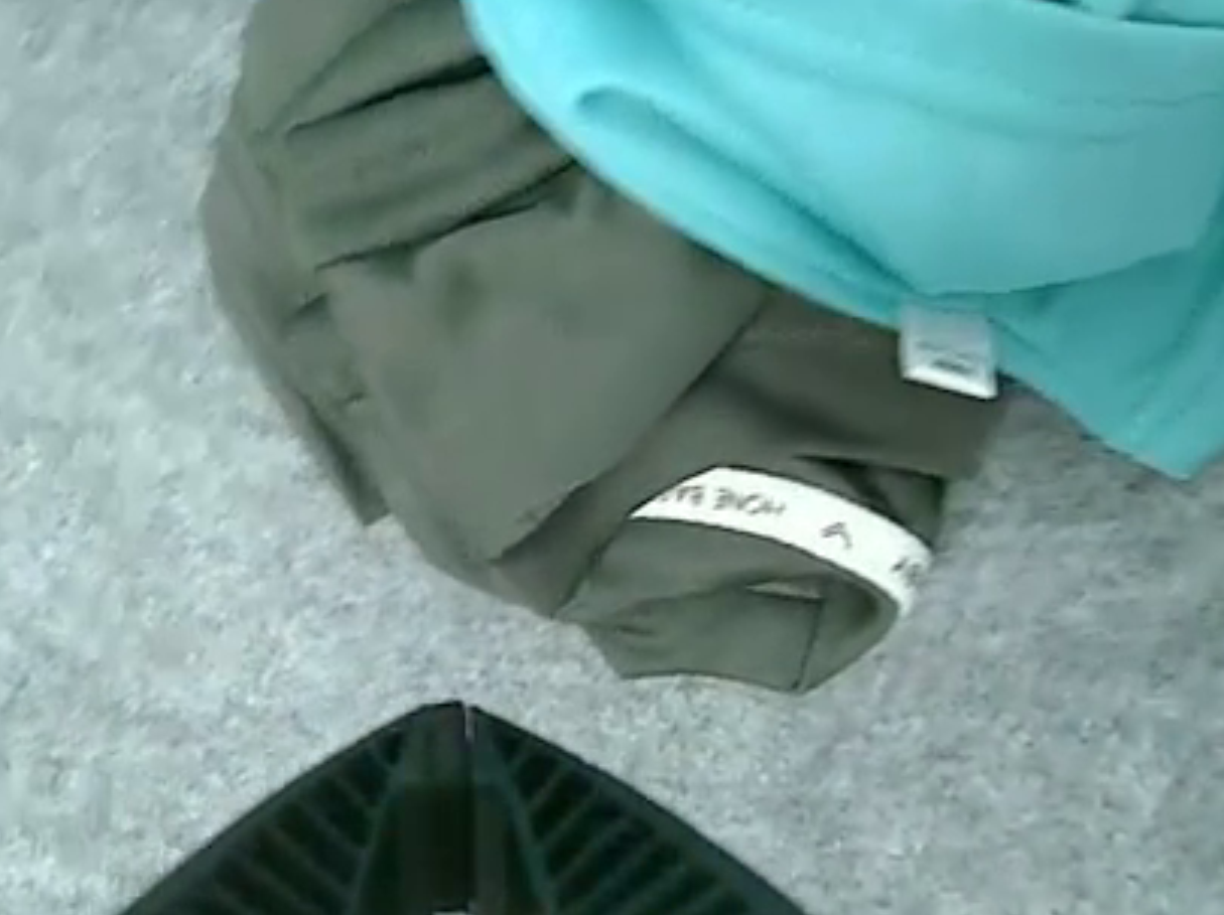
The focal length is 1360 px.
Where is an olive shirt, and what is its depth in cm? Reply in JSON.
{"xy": [524, 363], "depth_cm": 20.5}
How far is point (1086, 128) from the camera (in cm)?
17.7
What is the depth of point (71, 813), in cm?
26.7
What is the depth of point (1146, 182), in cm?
19.2
